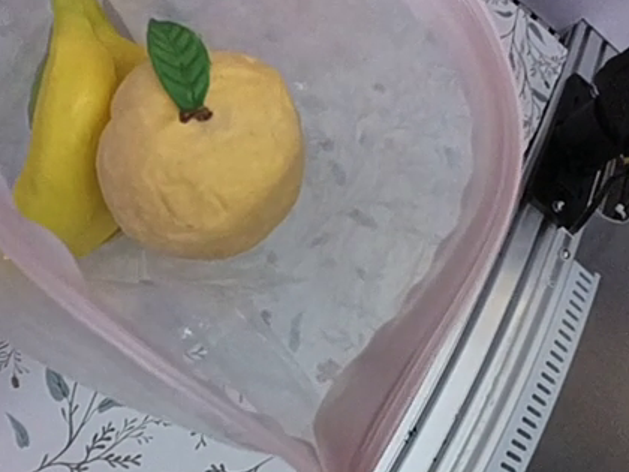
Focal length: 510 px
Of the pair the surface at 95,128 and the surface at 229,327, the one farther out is the surface at 229,327.
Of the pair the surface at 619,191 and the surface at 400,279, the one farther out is the surface at 619,191.
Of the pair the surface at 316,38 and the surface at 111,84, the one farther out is the surface at 316,38.
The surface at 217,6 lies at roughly 41.9 centimeters from the camera.
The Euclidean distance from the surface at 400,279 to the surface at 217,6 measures 28.5 centimeters.
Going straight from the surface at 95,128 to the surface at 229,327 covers 20.9 centimeters.
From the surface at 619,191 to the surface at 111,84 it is 52.0 centimeters.
